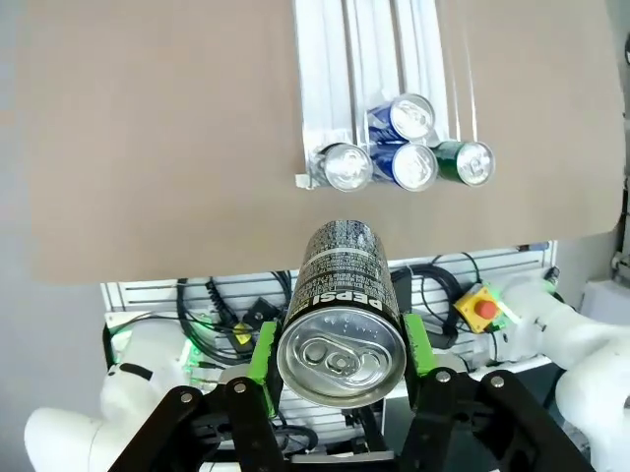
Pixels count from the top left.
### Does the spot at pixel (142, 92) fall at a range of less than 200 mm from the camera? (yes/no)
no

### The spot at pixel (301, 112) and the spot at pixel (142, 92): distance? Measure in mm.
236 mm

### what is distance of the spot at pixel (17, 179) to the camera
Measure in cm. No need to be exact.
45 cm

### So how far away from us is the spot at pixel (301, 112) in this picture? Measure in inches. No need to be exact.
19 in

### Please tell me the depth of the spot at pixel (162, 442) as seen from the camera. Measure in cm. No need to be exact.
8 cm

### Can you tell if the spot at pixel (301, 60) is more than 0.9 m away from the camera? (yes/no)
no

